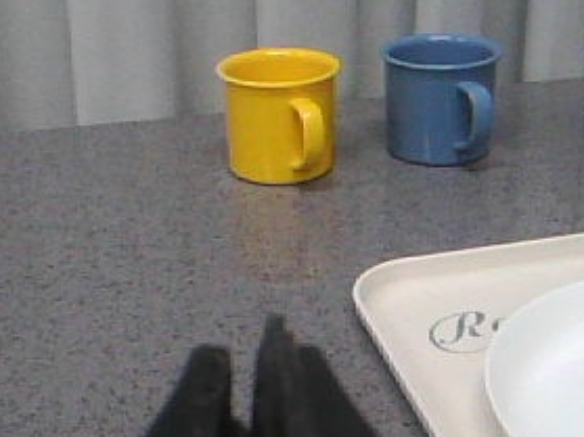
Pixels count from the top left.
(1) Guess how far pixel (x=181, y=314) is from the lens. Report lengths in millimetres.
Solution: 497 mm or so.
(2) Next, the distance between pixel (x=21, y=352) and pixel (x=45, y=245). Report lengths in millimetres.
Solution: Roughly 115 mm.
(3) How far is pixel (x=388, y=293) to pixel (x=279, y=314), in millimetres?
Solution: About 55 mm apart.
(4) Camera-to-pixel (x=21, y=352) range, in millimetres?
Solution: Roughly 469 mm.
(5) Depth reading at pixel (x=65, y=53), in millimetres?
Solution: Pixel (x=65, y=53) sits about 749 mm away.
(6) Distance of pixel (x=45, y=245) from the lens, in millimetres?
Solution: I'd say 573 mm.
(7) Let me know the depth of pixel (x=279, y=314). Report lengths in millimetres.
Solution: I'd say 494 mm.
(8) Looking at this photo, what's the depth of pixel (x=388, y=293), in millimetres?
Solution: The depth is 505 mm.
